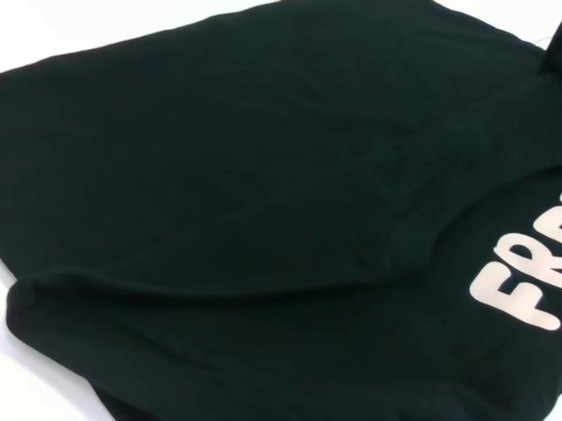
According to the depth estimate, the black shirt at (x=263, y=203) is 33 centimetres from the camera.
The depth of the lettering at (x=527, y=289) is 29 centimetres.
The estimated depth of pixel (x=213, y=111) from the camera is 40 centimetres.
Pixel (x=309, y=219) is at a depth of 32 centimetres.
